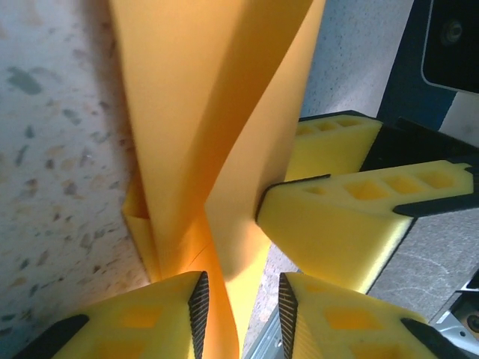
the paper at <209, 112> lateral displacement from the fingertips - 9 millimetres left
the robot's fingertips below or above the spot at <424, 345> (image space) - above
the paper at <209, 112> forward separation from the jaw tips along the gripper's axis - 10 millimetres
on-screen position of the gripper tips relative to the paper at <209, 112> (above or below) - below
